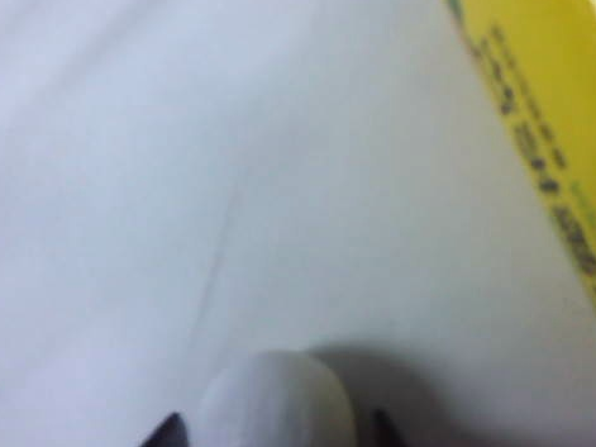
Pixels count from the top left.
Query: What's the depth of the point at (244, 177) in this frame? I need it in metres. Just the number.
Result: 0.11
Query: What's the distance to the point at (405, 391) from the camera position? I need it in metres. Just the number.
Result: 0.11
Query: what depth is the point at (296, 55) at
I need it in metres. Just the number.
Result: 0.11
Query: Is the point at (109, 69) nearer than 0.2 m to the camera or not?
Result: Yes.
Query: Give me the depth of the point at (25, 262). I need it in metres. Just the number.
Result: 0.12
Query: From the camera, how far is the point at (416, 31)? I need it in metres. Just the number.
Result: 0.10
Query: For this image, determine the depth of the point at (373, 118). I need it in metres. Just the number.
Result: 0.11
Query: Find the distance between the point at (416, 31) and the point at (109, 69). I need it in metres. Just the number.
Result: 0.06
